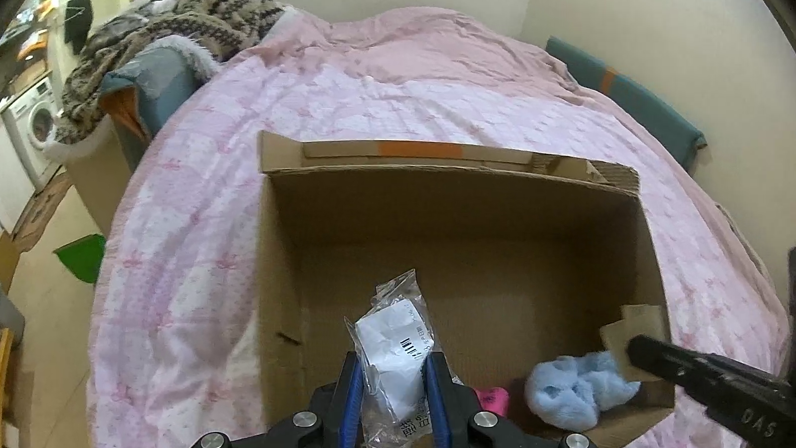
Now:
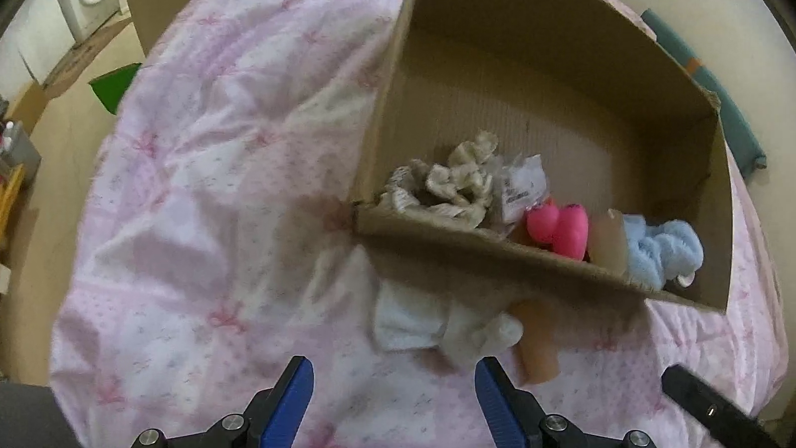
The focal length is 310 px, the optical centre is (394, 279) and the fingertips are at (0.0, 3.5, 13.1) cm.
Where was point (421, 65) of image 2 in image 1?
[318, 295]
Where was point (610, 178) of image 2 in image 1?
[533, 321]
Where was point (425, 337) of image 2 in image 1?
out of view
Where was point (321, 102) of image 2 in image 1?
[248, 346]
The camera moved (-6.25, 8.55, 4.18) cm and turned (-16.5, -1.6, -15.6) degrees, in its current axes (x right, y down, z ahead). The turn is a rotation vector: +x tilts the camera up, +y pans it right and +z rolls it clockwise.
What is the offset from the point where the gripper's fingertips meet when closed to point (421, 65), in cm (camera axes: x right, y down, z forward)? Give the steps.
Same point in image 1: (318, 295)
Lens distortion: too large to triangulate
Depth: about 18.8 cm
Right of the camera: about 2.0 cm
Down from the camera: about -15.7 cm
Offset = (right, down, depth) - fingertips = (2.0, -15.7, 18.8) - (0.0, 3.5, 13.1) = (2.0, -19.2, 5.7) cm
Between the fingers? no
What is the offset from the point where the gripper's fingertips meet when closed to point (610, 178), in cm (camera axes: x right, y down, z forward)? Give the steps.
Same point in image 1: (533, 321)
Lens distortion: too large to triangulate
Depth: about 21.2 cm
Right of the camera: about 18.9 cm
Down from the camera: about -8.8 cm
Offset = (right, down, depth) - fingertips = (18.9, -8.8, 21.2) - (0.0, 3.5, 13.1) = (18.9, -12.3, 8.1) cm
Between the fingers? no
